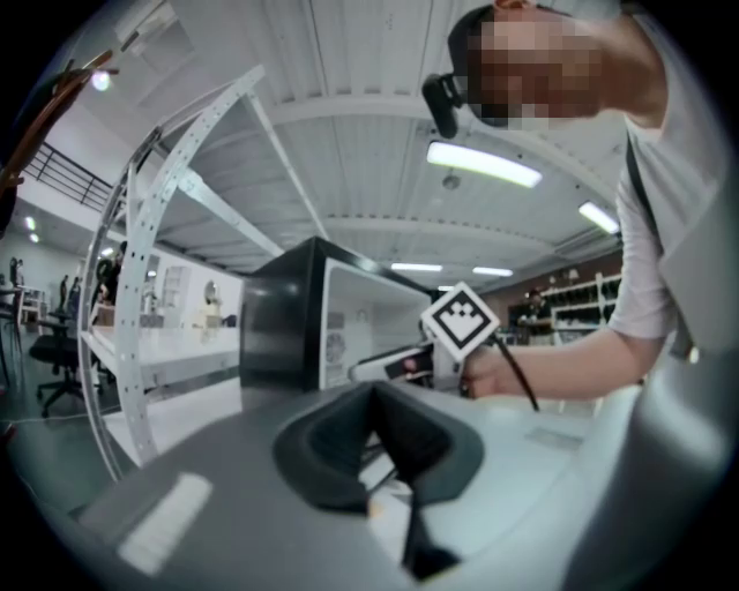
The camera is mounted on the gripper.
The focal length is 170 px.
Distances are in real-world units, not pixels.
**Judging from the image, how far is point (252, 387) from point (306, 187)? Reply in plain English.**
~97.5 inches

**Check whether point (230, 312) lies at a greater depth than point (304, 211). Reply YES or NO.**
YES

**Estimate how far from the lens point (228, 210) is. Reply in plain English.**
Point (228, 210) sits about 15.0 inches away.

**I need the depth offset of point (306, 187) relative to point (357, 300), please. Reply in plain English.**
Roughly 59.0 inches farther from the camera.

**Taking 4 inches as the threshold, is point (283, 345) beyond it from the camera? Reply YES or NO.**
YES

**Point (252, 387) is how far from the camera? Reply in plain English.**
The depth is 10.7 inches.

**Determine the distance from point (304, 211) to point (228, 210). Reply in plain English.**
About 28.5 inches apart.

